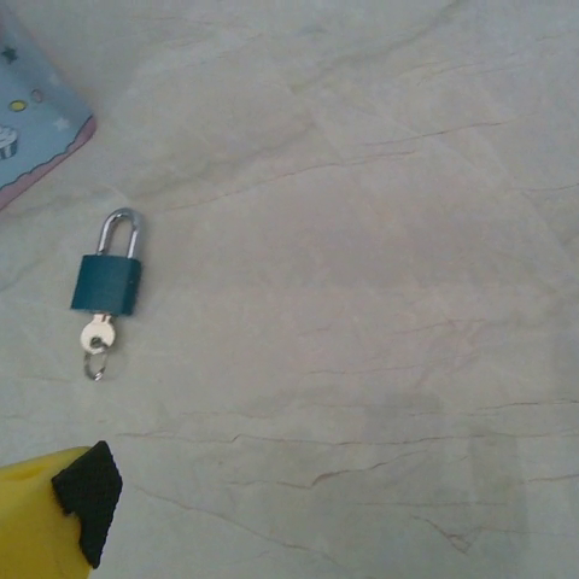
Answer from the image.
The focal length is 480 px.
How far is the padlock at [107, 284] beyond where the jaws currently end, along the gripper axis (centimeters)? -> Approx. 10.9 centimetres.
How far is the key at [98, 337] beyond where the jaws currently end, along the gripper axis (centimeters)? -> Approx. 10.2 centimetres.
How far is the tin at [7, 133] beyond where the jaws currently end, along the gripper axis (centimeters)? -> Approx. 13.8 centimetres.
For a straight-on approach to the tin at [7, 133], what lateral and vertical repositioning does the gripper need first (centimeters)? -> Left 14.2 centimetres / up 4.5 centimetres.
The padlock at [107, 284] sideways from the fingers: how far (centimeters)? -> Left 9.9 centimetres.
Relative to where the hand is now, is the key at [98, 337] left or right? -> Left.
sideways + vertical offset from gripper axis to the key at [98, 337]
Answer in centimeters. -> Left 10.4 centimetres / down 3.3 centimetres.
